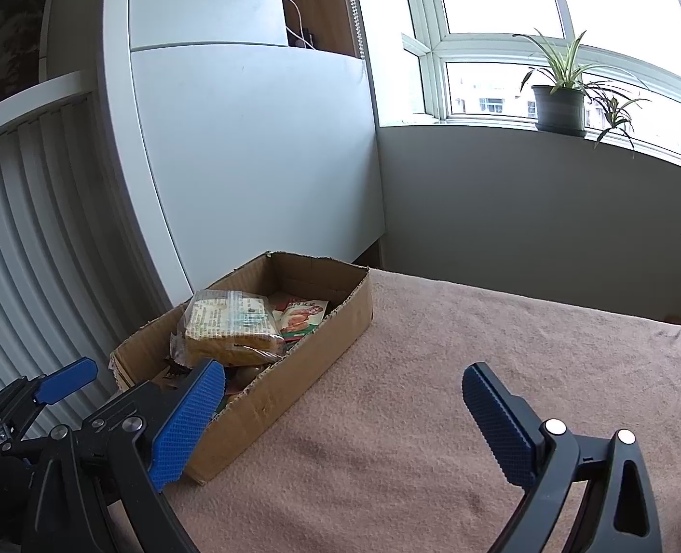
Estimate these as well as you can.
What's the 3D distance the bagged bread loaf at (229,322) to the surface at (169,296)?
approximately 6.3 in

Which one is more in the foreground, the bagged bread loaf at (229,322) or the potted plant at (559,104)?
the bagged bread loaf

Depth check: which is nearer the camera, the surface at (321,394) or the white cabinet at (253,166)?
the surface at (321,394)

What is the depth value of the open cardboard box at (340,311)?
approximately 10.3 in

